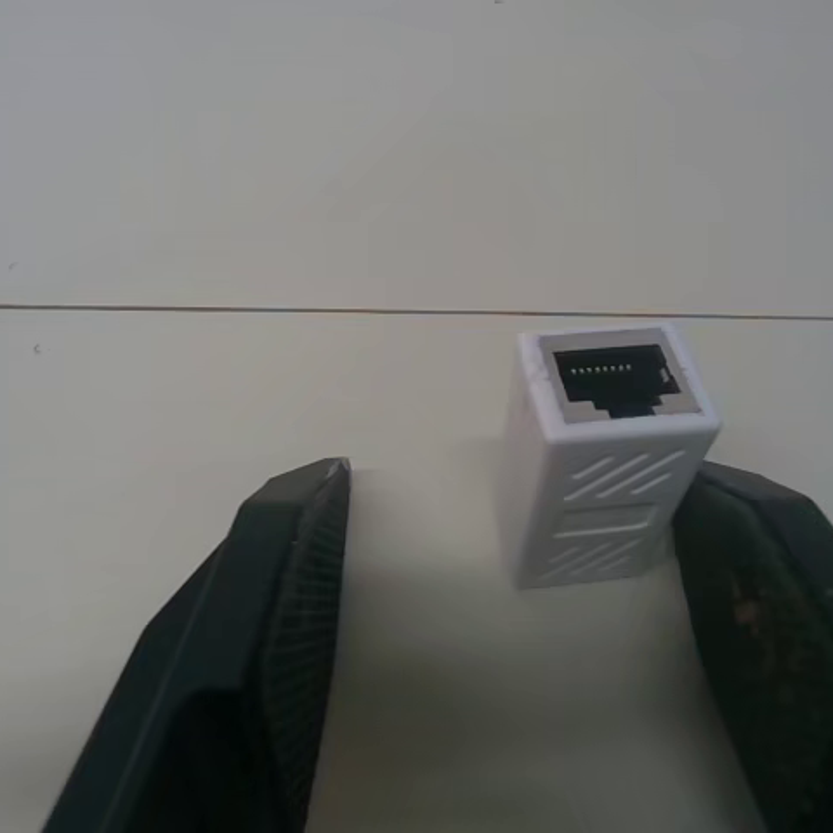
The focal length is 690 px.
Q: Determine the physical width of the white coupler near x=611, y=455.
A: 26 millimetres, roughly.
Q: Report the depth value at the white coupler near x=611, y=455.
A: 77 millimetres, roughly.
